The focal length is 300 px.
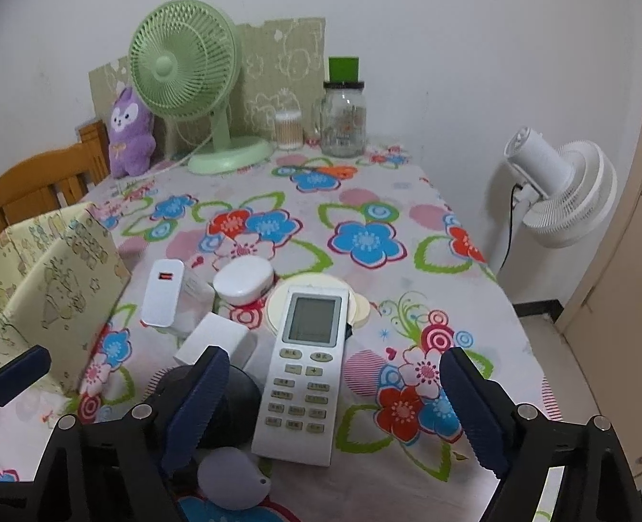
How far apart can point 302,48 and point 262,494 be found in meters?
0.684

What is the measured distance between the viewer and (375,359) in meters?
0.198

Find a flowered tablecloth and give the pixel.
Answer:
(365, 239)

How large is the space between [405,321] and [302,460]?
0.134m

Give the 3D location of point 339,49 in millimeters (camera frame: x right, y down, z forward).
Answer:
(33, -441, 500)

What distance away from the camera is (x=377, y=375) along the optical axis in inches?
7.39

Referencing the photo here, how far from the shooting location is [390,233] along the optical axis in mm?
318

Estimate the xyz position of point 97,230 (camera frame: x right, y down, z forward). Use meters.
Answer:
(-0.214, -0.030, 0.221)

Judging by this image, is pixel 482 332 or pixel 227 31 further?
pixel 227 31

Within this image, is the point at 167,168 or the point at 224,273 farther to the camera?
the point at 167,168

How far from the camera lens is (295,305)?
202 millimetres

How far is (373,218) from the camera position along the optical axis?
13.51 inches

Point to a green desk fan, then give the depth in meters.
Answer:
(183, 61), 0.326 meters

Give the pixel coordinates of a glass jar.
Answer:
[342,122]

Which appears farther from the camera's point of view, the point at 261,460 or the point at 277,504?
the point at 261,460

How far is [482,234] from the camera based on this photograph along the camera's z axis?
787mm

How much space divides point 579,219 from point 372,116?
49.5 centimetres

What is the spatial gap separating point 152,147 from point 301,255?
493 millimetres

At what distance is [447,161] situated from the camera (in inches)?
25.70

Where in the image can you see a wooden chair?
[25,186]

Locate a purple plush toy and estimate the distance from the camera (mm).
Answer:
[128,131], 491 mm

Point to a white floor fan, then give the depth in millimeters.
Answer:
(561, 186), 463 millimeters

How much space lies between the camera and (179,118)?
41.7 centimetres
